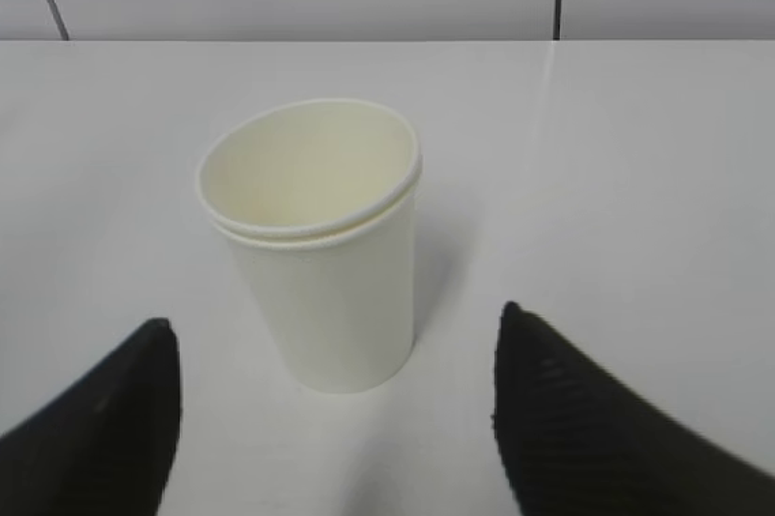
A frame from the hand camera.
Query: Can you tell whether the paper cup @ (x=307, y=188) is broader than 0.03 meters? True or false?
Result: True.
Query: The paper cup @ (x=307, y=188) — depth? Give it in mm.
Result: 252 millimeters.
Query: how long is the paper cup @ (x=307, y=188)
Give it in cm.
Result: 10.2 centimeters.
